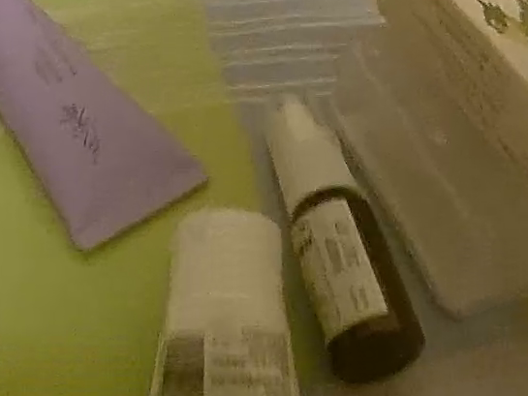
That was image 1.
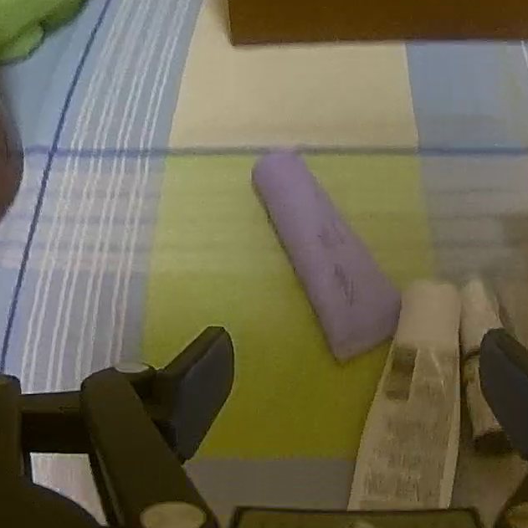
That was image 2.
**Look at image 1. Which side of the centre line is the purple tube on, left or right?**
left

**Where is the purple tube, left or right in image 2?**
right

